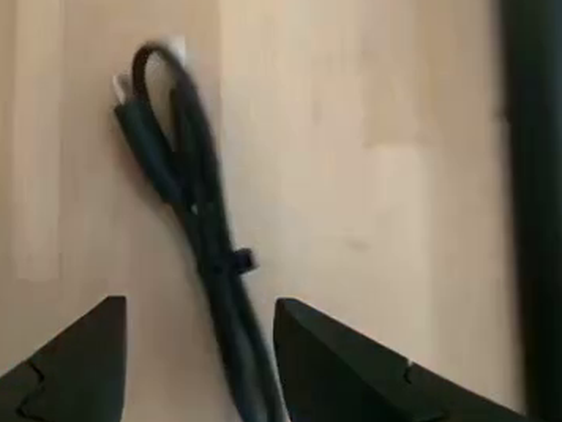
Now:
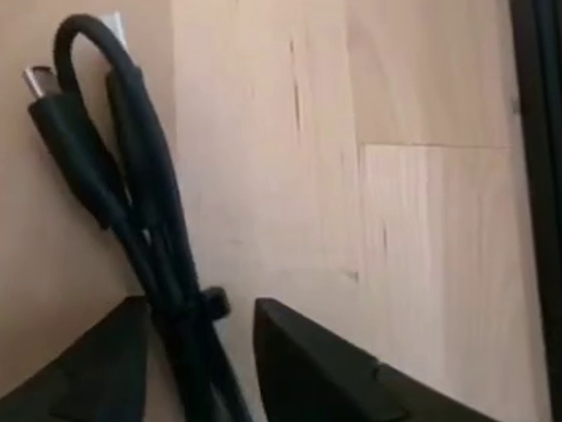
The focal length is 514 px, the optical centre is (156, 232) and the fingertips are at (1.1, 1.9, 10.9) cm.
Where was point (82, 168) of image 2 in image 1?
[151, 158]
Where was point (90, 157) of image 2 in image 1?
[157, 149]
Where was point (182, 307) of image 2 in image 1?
[220, 260]
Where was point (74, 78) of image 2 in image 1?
[145, 88]
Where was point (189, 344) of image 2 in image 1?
[224, 291]
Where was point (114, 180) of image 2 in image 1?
[173, 168]
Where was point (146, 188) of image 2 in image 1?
[195, 173]
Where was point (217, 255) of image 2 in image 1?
[250, 230]
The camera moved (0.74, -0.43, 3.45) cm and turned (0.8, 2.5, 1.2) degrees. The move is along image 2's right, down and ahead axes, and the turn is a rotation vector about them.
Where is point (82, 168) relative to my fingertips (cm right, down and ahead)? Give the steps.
Same point in image 1: (151, 158)
Lens distortion: small
Without the rotation = (151, 158) rotated by (-0.8, -2.5, -1.2) degrees = (127, 166)
Parallax in x = 127 - 82 = 45 px
Pixels from centre = 127 - 156 = -29 px
Depth = (focal length * move right - pixels from centre * move ahead) / parallax = (514 * 0.74 - (-29) * 3.45) / 45 = (380.36 - (-100.05)) / 45 = 480.41 / 45 = 10.7 cm
Right of the camera = (x - centre x) * depth / focal length = (82 - 156) * 10.7 / 514 = -1.5 cm
Down from the camera = (y - centre y) * depth / focal length = (168 - 232) * 10.7 / 514 = -1.3 cm
Offset = (right, down, depth) - fingertips = (-1.5, -1.3, 10.7) - (1.1, 1.9, 10.9) = (-2.6, -3.2, -0.2) cm
Would the fingertips close on that exact spot? no
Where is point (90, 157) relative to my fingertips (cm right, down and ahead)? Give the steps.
Same point in image 1: (157, 149)
Lens distortion: small
Without the rotation = (157, 149) rotated by (-0.8, -2.5, -1.2) degrees = (133, 157)
Parallax in x = 133 - 90 = 43 px
Pixels from centre = 133 - 156 = -23 px
Depth = (focal length * move right - pixels from centre * move ahead) / parallax = (514 * 0.74 - (-23) * 3.45) / 43 = (380.36 - (-79.35)) / 43 = 459.71 / 43 = 10.7 cm
Right of the camera = (x - centre x) * depth / focal length = (90 - 156) * 10.7 / 514 = -1.4 cm
Down from the camera = (y - centre y) * depth / focal length = (157 - 232) * 10.7 / 514 = -1.6 cm
Offset = (right, down, depth) - fingertips = (-1.4, -1.6, 10.7) - (1.1, 1.9, 10.9) = (-2.5, -3.5, -0.2) cm
Would the fingertips close on that exact spot? no
